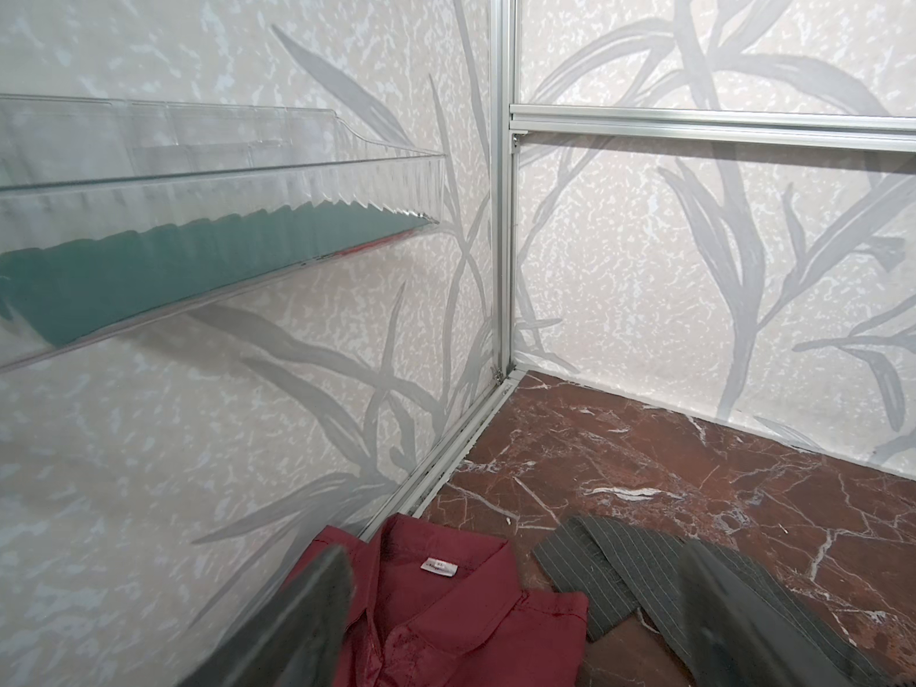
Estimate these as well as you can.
Query: If the pinstriped cloth at <614, 561> were nudged toward the picture's centre line, which way would it travel, right or left?
Result: left
Query: Would a gripper starting at the right edge of the image have more or less risk of hitting the pinstriped cloth at <614, 561> than one at the left edge?
Result: more
